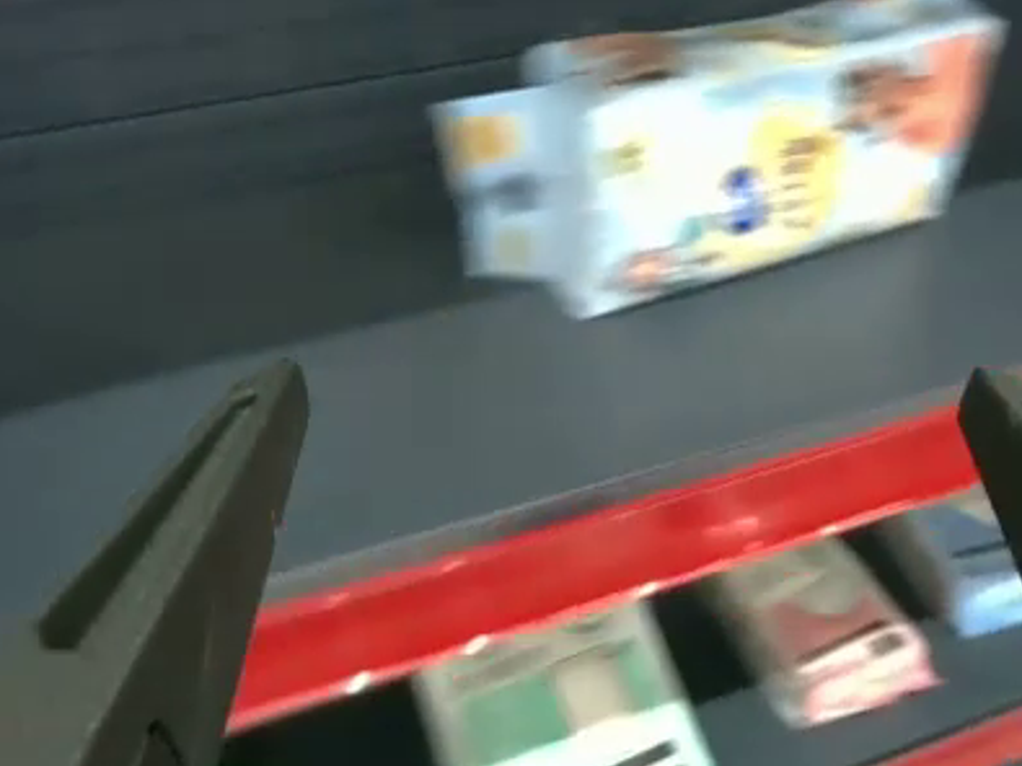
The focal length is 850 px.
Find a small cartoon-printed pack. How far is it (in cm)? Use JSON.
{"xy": [707, 148], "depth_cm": 35.9}
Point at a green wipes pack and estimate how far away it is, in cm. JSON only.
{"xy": [562, 725], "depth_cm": 61.5}
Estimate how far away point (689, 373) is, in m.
0.366
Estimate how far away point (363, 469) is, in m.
0.340
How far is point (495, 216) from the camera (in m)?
0.400
